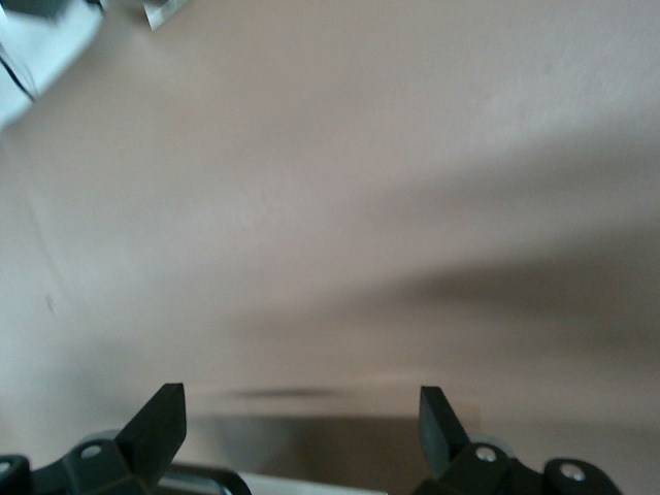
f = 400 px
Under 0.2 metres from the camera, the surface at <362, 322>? no
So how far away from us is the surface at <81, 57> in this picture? 0.454 metres from the camera.
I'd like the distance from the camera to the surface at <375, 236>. It's about 0.322 metres away.
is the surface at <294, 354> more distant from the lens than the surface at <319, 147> yes
